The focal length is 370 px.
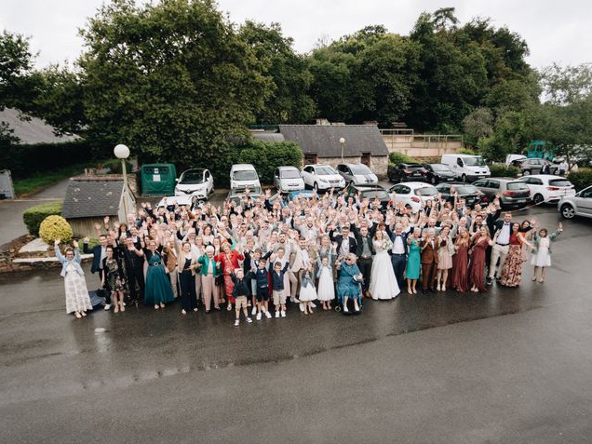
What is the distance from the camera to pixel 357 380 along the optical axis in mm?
5910

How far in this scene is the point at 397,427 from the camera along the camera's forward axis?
4.93 m

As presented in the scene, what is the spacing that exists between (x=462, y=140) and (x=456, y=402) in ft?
127

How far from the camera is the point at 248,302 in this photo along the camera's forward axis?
8.51 metres

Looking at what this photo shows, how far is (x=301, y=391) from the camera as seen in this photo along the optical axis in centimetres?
567

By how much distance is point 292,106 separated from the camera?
4208 cm

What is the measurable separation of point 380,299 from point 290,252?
2.39 metres

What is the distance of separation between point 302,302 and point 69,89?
20950mm

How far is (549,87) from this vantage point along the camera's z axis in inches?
869

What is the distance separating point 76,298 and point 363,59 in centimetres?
4455

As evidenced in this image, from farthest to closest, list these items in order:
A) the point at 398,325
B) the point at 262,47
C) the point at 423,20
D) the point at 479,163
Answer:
1. the point at 423,20
2. the point at 262,47
3. the point at 479,163
4. the point at 398,325

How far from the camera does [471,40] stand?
5547 cm

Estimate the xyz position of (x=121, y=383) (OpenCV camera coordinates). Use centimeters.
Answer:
(-279, 259, 591)

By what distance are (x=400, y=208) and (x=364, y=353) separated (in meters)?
6.04

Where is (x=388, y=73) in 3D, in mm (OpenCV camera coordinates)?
(10906, -17525, 43618)

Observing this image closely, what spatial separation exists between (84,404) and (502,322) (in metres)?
7.71

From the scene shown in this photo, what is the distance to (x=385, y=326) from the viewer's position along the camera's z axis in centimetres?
756

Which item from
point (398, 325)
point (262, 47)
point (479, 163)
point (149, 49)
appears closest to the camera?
point (398, 325)

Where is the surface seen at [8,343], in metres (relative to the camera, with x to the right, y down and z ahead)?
(-5.59, 2.36, 7.20)

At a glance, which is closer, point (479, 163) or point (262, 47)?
point (479, 163)

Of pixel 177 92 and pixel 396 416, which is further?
pixel 177 92

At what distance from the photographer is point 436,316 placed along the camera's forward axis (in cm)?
796

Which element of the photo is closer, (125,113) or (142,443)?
(142,443)
